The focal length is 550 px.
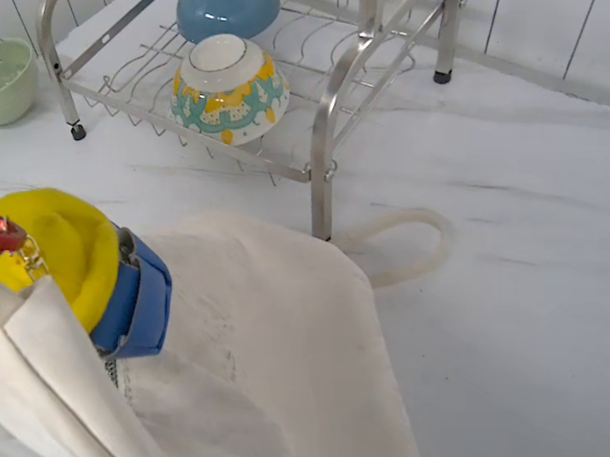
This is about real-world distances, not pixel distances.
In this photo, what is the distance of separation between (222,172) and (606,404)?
0.337 m

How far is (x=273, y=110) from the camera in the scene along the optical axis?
50.1 centimetres

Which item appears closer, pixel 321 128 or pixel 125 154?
pixel 321 128

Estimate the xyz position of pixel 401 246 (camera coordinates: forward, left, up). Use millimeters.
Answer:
(492, -71, -13)

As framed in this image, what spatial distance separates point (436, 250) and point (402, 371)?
10.4 centimetres

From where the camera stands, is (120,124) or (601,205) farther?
(120,124)

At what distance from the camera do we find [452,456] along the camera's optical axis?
0.397m

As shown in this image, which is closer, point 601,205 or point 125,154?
point 601,205

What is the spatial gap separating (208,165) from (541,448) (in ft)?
1.129

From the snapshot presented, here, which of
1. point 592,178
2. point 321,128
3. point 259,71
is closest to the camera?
point 321,128

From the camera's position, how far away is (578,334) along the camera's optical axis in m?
0.446

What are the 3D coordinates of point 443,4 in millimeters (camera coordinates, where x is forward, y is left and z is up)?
(547, -116, 190)

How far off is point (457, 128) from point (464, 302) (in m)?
0.175

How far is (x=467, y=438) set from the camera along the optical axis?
0.404 metres

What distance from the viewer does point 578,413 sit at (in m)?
0.414

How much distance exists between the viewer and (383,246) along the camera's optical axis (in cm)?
49.3

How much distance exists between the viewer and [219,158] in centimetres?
56.3

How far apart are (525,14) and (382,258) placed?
288 millimetres

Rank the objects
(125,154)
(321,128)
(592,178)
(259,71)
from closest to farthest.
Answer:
(321,128) → (259,71) → (592,178) → (125,154)

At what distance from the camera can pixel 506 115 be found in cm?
57.1

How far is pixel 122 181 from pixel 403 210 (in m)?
0.274

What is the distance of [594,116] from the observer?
564 millimetres

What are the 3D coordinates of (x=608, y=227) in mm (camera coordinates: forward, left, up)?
(497, -218, 2)
